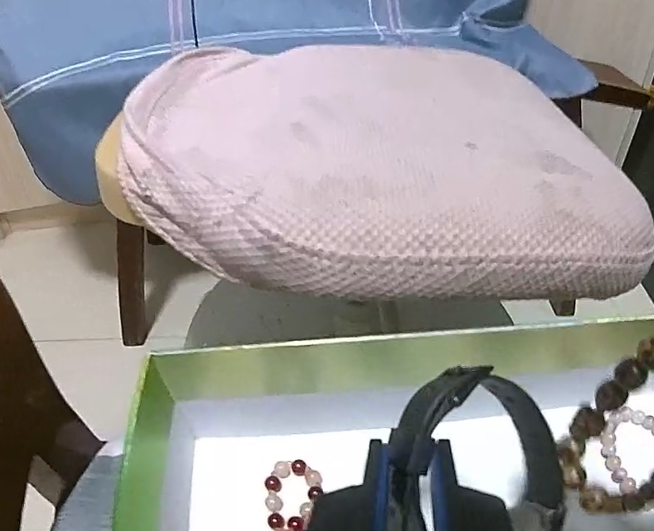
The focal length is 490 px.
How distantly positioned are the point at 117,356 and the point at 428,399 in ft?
2.596

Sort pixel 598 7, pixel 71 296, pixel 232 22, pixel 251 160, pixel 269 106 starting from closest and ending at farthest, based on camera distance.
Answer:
1. pixel 251 160
2. pixel 269 106
3. pixel 232 22
4. pixel 598 7
5. pixel 71 296

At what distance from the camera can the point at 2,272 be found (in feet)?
3.228

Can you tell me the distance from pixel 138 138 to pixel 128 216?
0.052 metres

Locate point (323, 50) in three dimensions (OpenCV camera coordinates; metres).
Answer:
(-0.010, -0.228, 0.481)

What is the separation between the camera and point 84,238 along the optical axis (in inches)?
41.41

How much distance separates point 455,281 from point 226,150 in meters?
0.165

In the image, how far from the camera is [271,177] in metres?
0.277

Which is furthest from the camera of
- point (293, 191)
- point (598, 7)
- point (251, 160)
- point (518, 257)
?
point (598, 7)

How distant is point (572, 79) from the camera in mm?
636

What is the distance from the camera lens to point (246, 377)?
0.673 ft

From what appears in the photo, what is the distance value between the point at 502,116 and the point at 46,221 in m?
1.111

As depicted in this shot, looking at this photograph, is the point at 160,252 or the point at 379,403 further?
the point at 160,252

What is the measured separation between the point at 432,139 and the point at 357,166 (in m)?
0.066

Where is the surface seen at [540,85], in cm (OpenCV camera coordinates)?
(29.9, -27.4, 63.0)

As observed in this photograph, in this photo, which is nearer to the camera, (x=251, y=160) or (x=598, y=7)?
(x=251, y=160)

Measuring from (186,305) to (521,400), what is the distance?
32.02 inches

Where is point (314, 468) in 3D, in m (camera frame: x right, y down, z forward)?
(-0.008, 0.096, 0.219)

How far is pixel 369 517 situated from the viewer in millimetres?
84

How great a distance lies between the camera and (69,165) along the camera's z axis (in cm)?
66.6

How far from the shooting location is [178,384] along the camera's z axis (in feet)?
0.673

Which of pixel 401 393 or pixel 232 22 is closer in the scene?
pixel 401 393

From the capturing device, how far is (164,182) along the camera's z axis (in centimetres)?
28.0
